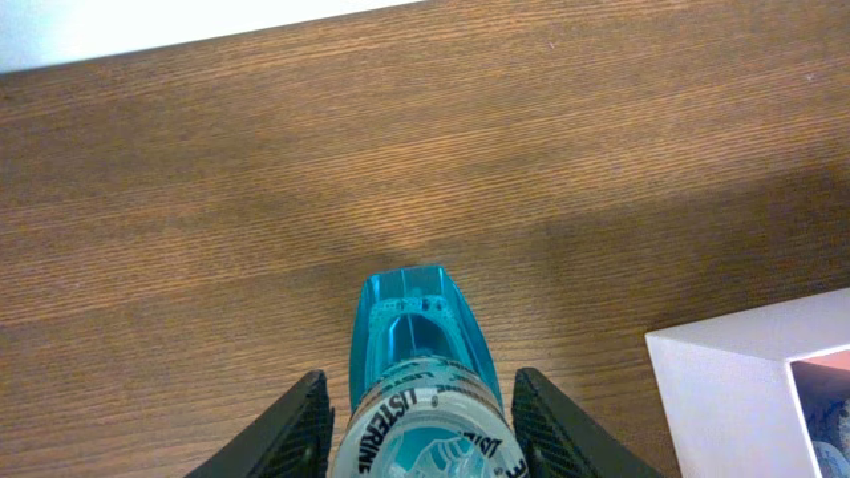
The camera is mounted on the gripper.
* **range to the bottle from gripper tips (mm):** 28
